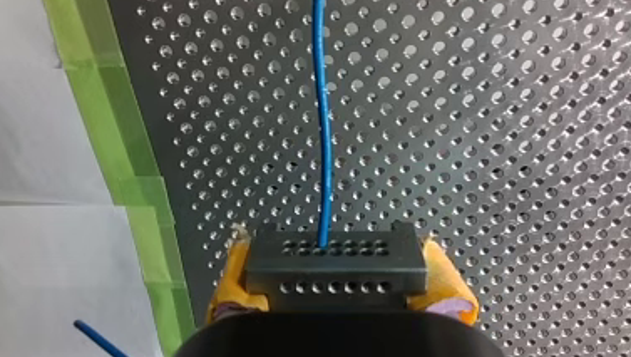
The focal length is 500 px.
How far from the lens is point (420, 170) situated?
0.396 metres

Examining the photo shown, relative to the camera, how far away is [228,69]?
38.2 centimetres

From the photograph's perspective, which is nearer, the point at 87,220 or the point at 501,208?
the point at 501,208

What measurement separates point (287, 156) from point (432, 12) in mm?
153

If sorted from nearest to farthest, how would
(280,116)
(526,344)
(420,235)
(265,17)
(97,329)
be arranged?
(265,17), (280,116), (420,235), (526,344), (97,329)

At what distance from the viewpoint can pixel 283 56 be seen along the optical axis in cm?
37.3

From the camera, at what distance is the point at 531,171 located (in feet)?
1.264

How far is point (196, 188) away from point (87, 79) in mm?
118

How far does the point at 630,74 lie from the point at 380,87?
0.172 metres

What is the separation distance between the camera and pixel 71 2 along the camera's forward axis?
0.377 metres

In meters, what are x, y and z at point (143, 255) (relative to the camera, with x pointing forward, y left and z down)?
(0.466, 0.158, 0.071)

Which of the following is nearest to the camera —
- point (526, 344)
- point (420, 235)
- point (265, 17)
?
point (265, 17)

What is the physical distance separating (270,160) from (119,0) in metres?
0.158

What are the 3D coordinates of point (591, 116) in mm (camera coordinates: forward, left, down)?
(362, -200, -45)

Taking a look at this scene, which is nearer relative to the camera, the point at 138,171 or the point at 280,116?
the point at 280,116

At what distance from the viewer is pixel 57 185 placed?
446 mm

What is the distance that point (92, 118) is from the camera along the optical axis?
0.413 meters

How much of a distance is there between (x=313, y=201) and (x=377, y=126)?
3.32 inches

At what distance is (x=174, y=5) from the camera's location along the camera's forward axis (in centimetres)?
36.8

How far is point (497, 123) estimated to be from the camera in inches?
14.69

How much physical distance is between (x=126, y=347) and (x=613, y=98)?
49.7cm

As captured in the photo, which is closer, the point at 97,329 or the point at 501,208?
the point at 501,208

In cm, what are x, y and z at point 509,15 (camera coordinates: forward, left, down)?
(34.2, -13.1, -11.0)
